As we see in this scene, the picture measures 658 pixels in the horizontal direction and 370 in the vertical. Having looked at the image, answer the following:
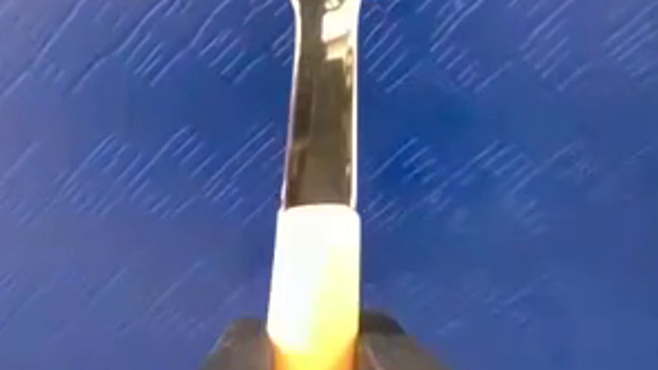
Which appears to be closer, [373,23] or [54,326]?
[373,23]

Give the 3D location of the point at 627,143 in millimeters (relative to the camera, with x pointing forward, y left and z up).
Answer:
(115, -44, 6)

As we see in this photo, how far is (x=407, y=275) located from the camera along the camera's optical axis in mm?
122

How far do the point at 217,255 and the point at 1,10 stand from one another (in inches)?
2.02

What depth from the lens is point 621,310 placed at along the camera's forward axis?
0.13 m

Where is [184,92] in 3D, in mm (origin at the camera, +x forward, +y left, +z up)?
(110, 22, 14)

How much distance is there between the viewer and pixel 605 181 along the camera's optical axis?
11.8 centimetres

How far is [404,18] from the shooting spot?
4.18 inches

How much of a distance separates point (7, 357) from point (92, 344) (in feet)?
0.06

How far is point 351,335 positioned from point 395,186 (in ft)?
0.09

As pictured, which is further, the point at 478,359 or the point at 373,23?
the point at 478,359

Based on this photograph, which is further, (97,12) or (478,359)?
(478,359)

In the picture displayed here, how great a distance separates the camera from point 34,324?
12.7 centimetres

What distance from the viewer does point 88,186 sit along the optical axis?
4.56 inches

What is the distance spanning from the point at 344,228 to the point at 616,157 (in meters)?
0.04

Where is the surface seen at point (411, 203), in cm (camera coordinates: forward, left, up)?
(11.7, -1.2, -0.3)

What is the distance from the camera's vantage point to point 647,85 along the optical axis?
11.2 centimetres

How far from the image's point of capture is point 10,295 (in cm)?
12.4

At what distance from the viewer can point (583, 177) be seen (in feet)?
0.39

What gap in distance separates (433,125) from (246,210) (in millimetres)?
32

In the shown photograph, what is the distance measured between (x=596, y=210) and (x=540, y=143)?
0.01 meters
